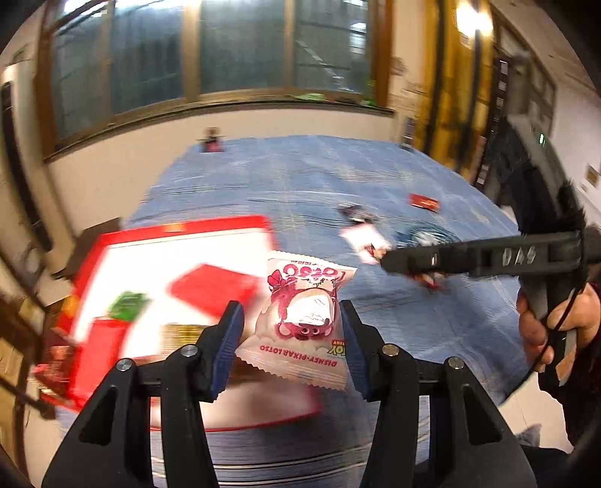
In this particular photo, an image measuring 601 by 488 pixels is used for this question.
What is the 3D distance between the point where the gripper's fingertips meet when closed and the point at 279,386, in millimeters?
95

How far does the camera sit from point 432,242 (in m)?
0.345

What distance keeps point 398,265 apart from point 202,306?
0.175 meters

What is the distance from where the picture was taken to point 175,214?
36.6cm

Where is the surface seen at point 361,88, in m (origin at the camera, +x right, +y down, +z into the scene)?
(0.544, -1.191, 1.384)

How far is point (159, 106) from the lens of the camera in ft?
3.852

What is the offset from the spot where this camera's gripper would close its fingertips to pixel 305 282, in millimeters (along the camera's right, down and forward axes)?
(10, -13, 6)

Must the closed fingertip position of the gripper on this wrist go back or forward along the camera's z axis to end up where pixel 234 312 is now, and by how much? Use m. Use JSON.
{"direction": "back", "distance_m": 0.027}

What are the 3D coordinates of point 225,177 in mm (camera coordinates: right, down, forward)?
(-141, -150, 480)

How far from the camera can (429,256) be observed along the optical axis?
0.432 ft

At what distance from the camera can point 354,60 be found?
126.1 cm

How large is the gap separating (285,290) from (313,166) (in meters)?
0.408

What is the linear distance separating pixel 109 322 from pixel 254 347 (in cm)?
20.2

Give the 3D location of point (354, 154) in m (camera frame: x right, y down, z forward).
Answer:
(0.168, -0.240, 0.557)

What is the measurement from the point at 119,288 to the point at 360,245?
336 millimetres

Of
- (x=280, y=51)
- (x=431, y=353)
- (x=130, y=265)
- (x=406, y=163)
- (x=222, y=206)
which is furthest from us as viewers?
(x=280, y=51)

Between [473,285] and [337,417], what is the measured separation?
0.908ft

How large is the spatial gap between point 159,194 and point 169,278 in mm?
266

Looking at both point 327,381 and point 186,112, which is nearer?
point 327,381

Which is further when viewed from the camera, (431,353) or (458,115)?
(458,115)

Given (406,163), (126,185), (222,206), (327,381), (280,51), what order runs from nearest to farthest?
1. (327,381)
2. (222,206)
3. (406,163)
4. (280,51)
5. (126,185)

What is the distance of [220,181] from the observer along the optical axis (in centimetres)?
47.2

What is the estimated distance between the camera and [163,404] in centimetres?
4.7

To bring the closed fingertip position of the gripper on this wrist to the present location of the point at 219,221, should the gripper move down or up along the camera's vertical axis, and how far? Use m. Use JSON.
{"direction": "up", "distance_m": 0.070}

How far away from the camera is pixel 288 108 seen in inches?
50.30

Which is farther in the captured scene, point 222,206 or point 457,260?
point 222,206

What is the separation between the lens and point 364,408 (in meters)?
0.154
